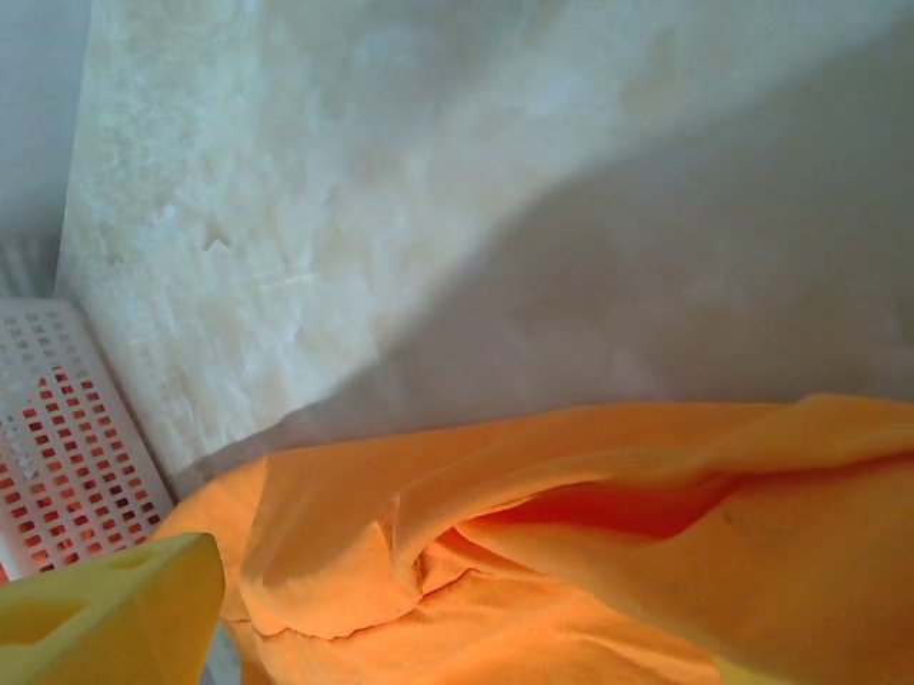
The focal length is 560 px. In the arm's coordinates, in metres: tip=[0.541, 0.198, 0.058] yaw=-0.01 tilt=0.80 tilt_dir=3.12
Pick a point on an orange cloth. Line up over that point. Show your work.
Orange cloth: at (459, 555)
Spot straight below the gripper: (545, 497)
Error right in the picture ~ -0.023 m
Error up in the picture ~ -0.031 m
Picture right, in the arm's axes = (cos(yaw), sin(yaw)) = (cos(-0.01), sin(-0.01)) = (1.000, -0.010)
Picture up, in the arm's axes = (-sin(yaw), cos(yaw)) = (0.010, 1.000)
Move = error right * picture right + error up * picture up = -0.023 * (1.000, -0.010) + (-0.031) * (0.010, 1.000) = (-0.023, -0.031) m
Goal = tip + move = (0.541, 0.198) + (-0.023, -0.031) = (0.518, 0.167) m
Length of the move = sqrt((-0.023)**2 + (-0.031)**2) = 0.039 m
Lined up before the move (within 0.02 m)? 0.039 >= 0.02, so no
